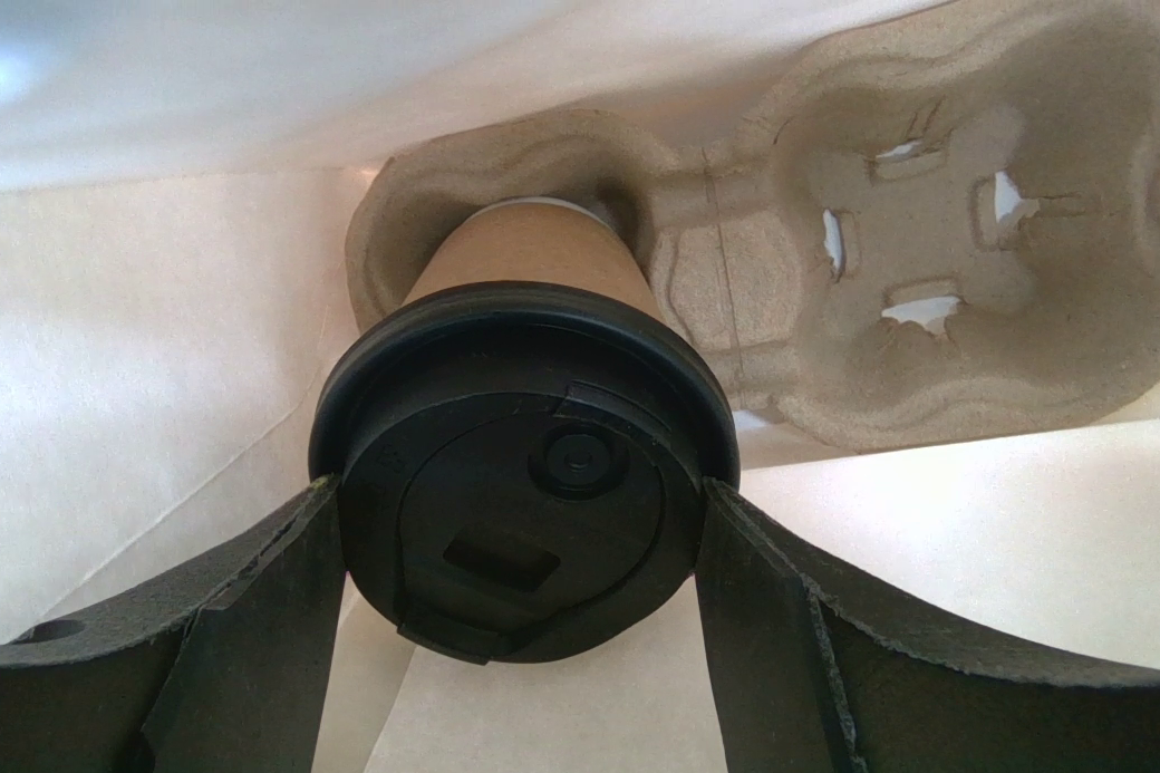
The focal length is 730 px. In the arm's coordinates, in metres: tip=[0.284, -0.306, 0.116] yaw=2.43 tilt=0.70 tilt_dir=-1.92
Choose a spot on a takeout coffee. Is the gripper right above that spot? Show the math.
Takeout coffee: at (525, 485)
Where the gripper would land: (525, 500)
Error right in the image ≈ 0.003 m
Error up in the image ≈ 0.008 m
Image right, in the arm's axes = (cos(yaw), sin(yaw)) = (cos(2.43), sin(2.43)) = (-0.757, 0.653)
Image up, in the arm's axes = (-sin(yaw), cos(yaw)) = (-0.653, -0.757)
Move = error right × image right + error up × image up = 0.003 × (-0.757, 0.653) + 0.008 × (-0.653, -0.757) = (-0.007, -0.004) m
Target = tip + move = (0.284, -0.306) + (-0.007, -0.004) = (0.277, -0.310) m
Distance to move = √((-0.007)² + (-0.004)²) = 0.008 m
Lined up (within 0.02 m)? 0.008 < 0.02, so yes
